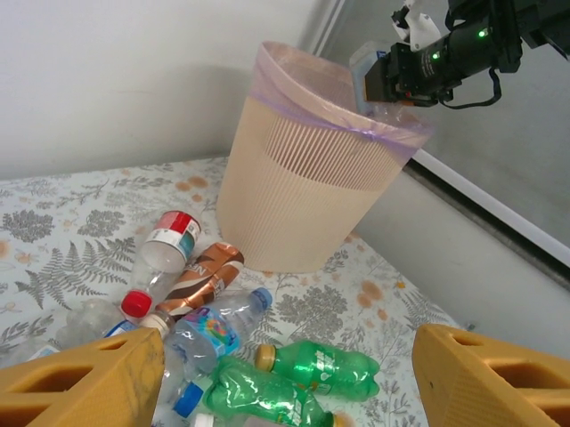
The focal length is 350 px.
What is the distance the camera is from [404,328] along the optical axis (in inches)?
24.33

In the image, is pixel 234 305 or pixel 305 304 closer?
pixel 234 305

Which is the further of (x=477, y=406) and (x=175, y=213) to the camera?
(x=175, y=213)

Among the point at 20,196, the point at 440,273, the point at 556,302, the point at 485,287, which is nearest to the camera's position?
the point at 20,196

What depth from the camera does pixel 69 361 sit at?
73 mm

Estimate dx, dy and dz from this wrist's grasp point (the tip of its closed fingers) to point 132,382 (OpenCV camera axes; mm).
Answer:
(-35, 3, -16)

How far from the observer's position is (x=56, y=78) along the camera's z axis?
0.523m

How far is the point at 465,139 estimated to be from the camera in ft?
2.375

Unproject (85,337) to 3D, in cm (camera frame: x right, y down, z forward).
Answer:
(-20.1, 12.7, 35.6)

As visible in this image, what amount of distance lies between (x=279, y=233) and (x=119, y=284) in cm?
22.9

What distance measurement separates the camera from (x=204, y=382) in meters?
0.402

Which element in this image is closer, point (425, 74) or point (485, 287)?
point (425, 74)

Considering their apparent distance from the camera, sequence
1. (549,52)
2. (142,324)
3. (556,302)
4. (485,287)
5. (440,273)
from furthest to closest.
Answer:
(440,273)
(485,287)
(556,302)
(549,52)
(142,324)

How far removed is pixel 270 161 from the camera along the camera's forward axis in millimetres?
469

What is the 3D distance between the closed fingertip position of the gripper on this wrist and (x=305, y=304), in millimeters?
487

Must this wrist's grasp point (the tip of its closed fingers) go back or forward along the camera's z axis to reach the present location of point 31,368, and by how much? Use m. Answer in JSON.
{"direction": "back", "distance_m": 0.024}

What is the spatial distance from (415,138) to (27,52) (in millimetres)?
540

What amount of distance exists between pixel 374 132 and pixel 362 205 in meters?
0.140

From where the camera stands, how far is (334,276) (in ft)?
2.138

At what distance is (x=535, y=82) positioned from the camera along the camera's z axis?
63.2 centimetres

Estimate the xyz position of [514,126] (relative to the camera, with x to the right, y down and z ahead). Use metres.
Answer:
(0.447, -0.167, 0.665)

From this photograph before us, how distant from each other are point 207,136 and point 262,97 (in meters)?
0.392

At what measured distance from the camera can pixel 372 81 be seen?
48.9 centimetres

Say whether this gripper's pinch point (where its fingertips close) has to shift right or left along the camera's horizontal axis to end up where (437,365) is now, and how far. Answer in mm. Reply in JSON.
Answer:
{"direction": "right", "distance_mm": 34}

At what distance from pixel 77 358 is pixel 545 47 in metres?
0.806

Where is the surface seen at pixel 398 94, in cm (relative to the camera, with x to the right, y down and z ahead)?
(15.6, -15.8, 46.2)

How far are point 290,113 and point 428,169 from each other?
482mm
